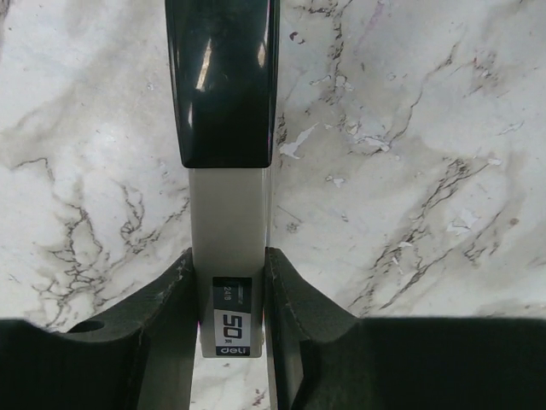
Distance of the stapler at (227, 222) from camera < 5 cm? No
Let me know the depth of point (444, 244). 19.0 cm
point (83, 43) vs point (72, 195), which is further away Point (72, 195)
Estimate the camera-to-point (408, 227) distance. 18.4 cm
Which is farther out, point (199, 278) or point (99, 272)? Point (99, 272)
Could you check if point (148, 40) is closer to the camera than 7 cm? No
